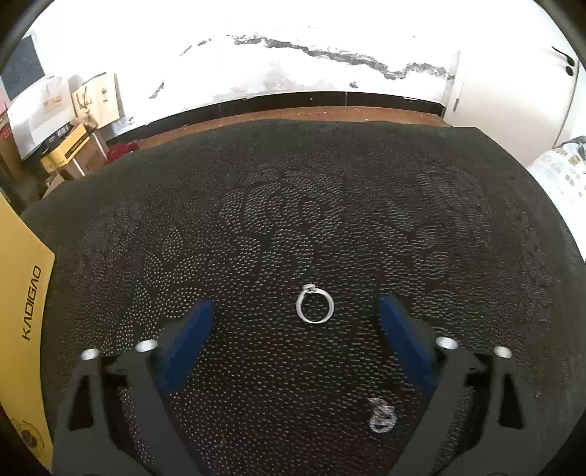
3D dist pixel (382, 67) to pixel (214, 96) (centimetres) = 105.9
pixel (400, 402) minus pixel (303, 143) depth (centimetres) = -12.5
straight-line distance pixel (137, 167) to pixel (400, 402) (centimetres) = 31.6
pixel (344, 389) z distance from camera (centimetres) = 9.0
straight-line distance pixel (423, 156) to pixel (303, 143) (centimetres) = 12.8
